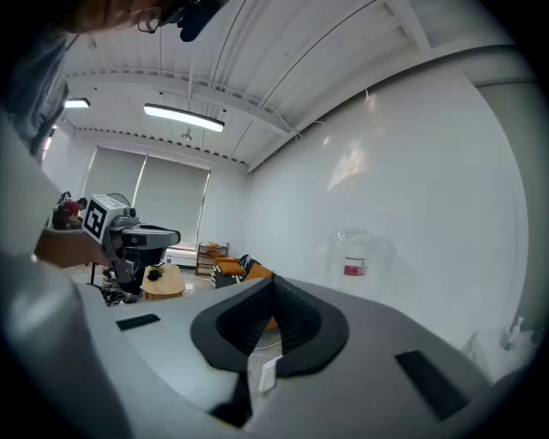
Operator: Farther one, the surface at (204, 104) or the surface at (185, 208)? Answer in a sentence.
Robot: The more distant is the surface at (185, 208).
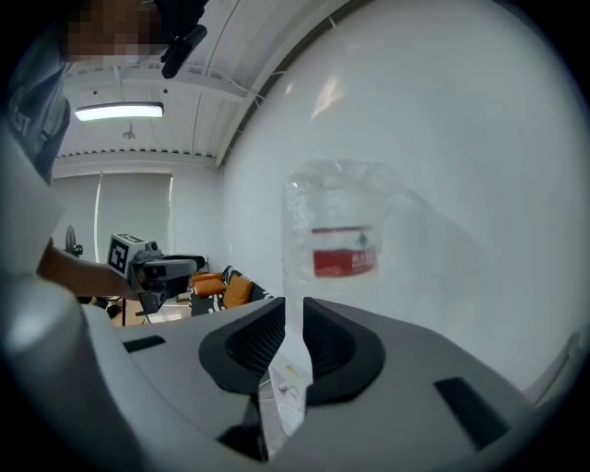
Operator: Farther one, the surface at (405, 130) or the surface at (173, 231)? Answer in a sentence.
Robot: The more distant is the surface at (173, 231).
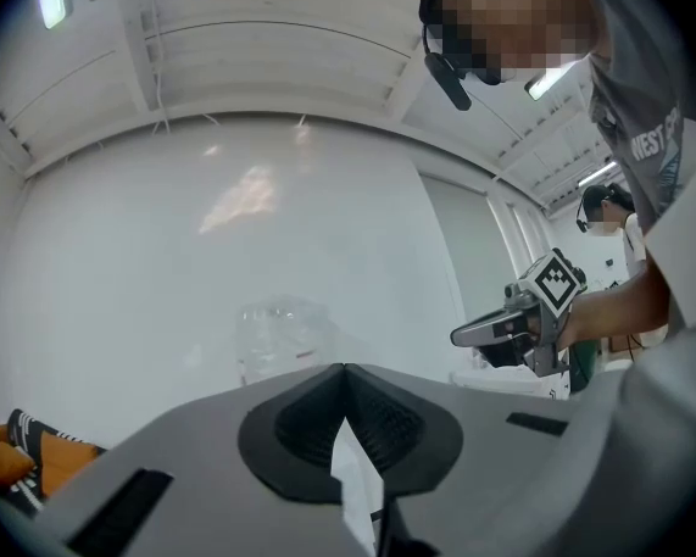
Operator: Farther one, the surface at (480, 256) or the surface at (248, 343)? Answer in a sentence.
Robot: The more distant is the surface at (480, 256).
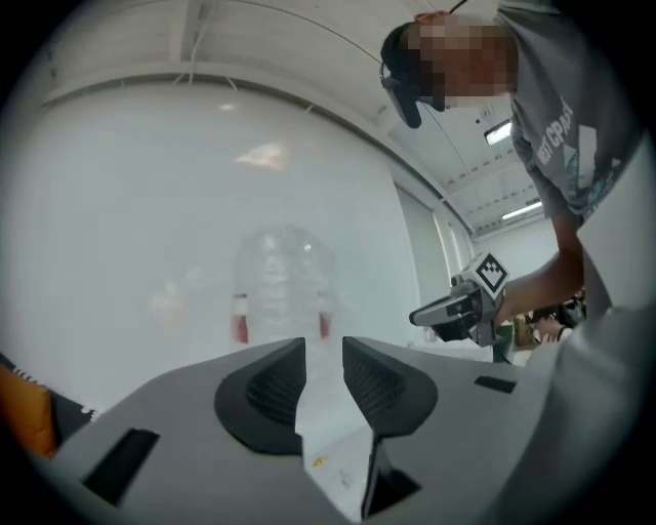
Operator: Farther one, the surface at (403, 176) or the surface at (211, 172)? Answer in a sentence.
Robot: The more distant is the surface at (403, 176).
